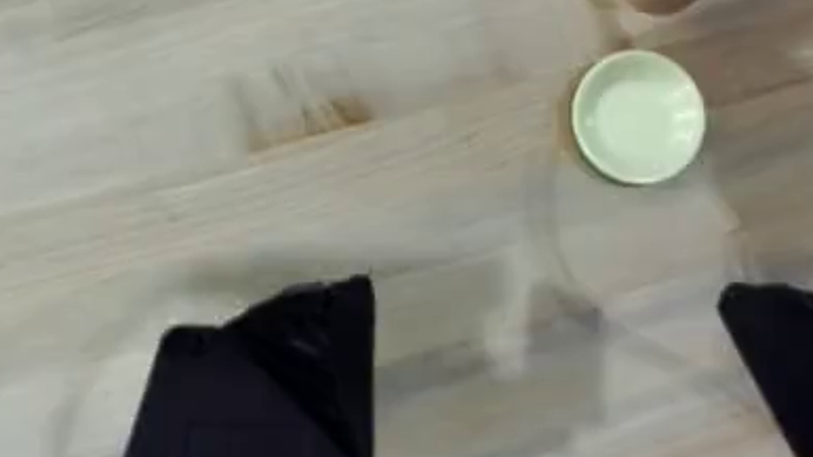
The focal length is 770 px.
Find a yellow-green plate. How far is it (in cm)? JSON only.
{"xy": [639, 110], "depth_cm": 45.6}
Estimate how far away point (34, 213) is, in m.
0.429
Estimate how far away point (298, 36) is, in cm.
44.9
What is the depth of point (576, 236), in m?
0.452
